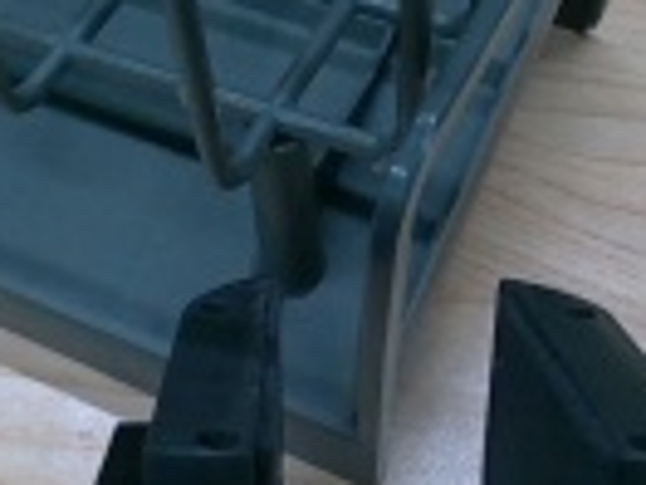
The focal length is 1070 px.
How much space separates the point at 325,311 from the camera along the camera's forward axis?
0.129 meters

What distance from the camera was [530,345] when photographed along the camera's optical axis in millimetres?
94

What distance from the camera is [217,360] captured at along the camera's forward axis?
8.5cm

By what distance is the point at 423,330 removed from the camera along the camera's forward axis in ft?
0.506

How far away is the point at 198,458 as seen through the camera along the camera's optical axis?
72mm

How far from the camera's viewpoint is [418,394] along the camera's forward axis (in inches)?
5.85

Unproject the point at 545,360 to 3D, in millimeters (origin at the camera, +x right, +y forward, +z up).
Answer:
(19, 91, -10)

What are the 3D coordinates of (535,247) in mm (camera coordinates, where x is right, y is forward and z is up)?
(32, 162, -1)

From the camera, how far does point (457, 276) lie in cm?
15.9

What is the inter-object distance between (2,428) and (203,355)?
0.074 m

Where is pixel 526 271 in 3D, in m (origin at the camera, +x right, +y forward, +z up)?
(0.030, 0.160, -0.005)

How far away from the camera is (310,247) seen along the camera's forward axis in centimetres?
12.8

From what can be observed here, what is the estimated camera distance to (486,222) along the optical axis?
0.542 feet

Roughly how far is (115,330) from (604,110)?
0.089m
